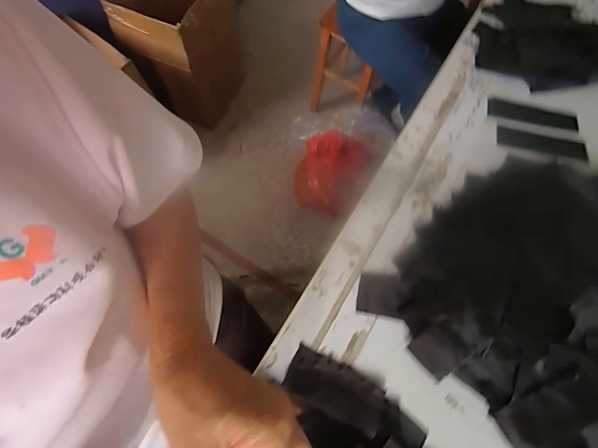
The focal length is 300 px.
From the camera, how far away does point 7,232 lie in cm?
12.7

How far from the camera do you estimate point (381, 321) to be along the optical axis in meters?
0.39

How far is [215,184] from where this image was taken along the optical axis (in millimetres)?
1326

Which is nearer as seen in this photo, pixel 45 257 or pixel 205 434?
pixel 45 257

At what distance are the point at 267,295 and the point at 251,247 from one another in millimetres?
211

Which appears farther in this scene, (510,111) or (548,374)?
(510,111)

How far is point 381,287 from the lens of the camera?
40.5 centimetres

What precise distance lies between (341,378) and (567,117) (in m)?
0.59

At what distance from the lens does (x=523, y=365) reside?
0.35 m

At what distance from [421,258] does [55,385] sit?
1.279ft

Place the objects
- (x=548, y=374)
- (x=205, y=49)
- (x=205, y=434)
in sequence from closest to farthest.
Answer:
1. (x=205, y=434)
2. (x=548, y=374)
3. (x=205, y=49)

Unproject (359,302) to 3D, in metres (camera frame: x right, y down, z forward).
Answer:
(0.081, 0.105, 0.403)

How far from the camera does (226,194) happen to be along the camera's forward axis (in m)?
1.32

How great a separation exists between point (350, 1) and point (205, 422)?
106.4cm

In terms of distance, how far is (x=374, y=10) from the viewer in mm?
877

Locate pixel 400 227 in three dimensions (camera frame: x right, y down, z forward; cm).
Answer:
(15.0, 0.5, 44.1)

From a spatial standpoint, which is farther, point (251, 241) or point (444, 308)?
point (251, 241)

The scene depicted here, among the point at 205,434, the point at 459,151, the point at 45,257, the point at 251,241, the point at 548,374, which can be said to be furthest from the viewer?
the point at 251,241

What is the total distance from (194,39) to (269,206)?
656 mm

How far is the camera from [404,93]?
1.17 m

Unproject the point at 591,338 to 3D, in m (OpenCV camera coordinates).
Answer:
(0.348, 0.136, 0.357)

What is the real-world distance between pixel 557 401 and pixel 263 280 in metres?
0.91

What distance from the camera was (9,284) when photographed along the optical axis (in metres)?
0.14
